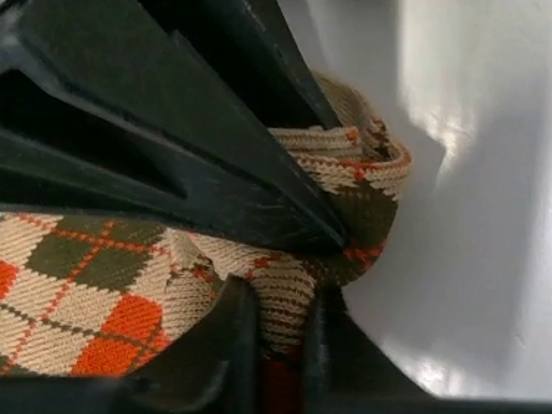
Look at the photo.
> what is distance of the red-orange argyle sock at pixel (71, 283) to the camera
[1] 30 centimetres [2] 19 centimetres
[2]
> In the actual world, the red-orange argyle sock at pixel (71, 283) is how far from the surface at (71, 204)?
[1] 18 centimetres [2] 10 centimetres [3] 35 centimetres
[2]
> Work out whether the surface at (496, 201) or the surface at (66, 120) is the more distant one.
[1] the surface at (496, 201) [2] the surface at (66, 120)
[1]
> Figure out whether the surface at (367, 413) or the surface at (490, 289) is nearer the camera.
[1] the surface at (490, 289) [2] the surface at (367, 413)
[2]
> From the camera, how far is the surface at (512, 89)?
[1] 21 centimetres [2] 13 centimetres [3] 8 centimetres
[2]
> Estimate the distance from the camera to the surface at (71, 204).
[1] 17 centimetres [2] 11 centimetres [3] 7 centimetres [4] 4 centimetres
[2]
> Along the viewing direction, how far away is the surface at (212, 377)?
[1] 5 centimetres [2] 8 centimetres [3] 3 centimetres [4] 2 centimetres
[2]
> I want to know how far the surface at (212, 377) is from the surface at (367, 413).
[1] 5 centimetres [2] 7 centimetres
[1]
